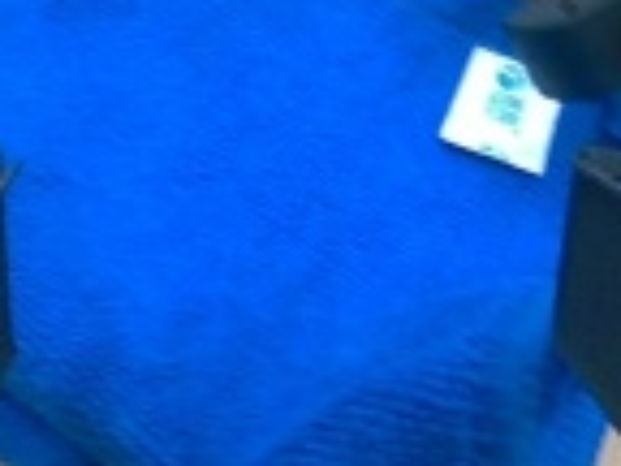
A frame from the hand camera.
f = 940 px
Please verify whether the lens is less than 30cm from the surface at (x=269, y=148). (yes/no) yes
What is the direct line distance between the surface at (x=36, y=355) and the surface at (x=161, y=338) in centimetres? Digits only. 2.0
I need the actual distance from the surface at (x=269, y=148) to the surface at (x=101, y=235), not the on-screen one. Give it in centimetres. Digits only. 4.0
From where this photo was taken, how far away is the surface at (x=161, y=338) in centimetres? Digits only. 14.7
